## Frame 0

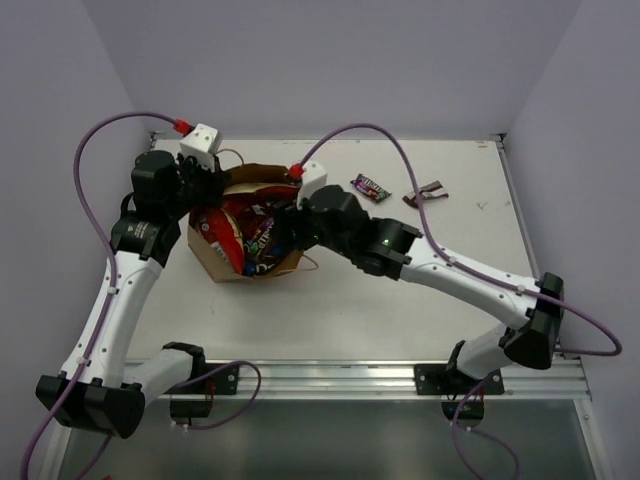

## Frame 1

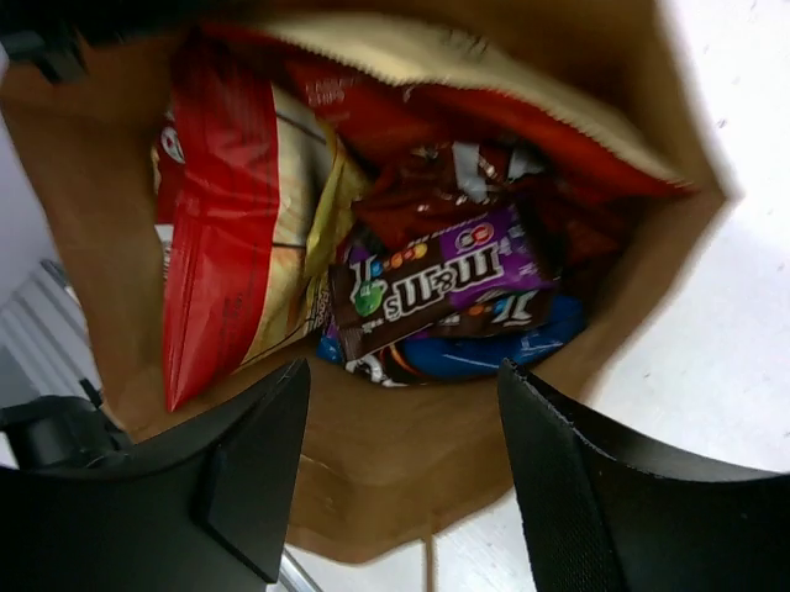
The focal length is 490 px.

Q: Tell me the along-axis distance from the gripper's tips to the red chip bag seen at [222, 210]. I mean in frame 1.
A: 8.3 centimeters.
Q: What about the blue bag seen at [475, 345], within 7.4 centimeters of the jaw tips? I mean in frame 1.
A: No.
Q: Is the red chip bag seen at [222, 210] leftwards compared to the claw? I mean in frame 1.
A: Yes.
